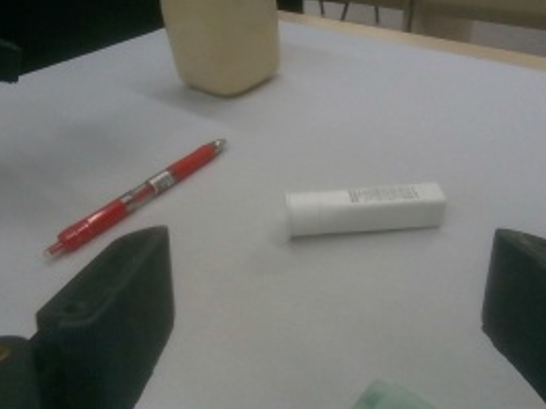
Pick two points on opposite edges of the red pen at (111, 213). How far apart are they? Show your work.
Physical size ≈ 14.5 cm
Edge pixels: (46, 253), (226, 143)
Size in pixels = sqrt((226 - 46)^2 + (253 - 143)^2) = 211 px
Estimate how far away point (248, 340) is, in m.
0.21
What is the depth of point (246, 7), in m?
0.38
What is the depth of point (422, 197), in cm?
24.6
